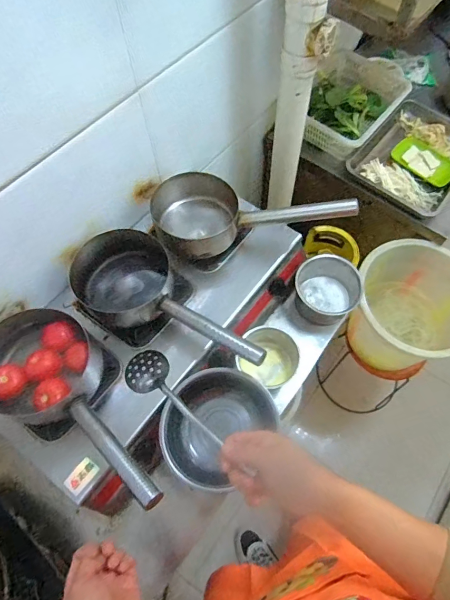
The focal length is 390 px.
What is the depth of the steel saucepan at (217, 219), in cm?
82.9
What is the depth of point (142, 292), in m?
0.688
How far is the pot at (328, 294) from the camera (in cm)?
92.8
